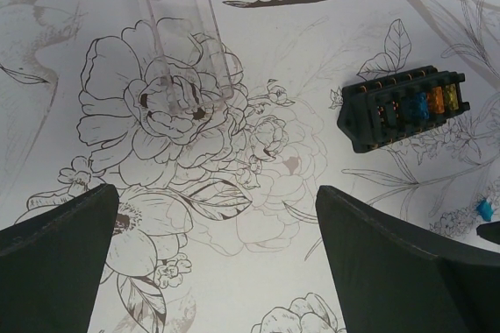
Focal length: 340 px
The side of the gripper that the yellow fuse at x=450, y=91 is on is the right.
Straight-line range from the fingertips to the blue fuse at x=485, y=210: 31.2 centimeters.
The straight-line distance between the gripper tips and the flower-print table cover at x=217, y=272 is 10.1 centimeters.
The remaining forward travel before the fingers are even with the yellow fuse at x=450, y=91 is 11.4 centimeters.
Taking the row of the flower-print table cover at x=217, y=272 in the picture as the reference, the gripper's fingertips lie above it.
